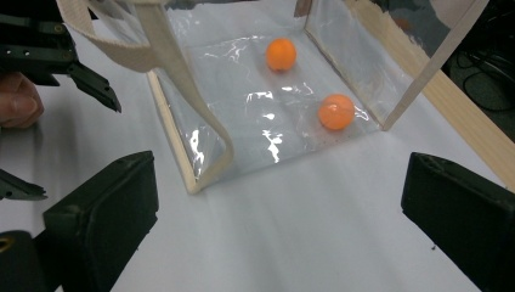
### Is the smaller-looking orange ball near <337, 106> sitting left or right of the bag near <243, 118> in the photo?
Right

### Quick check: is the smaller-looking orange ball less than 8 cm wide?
Yes

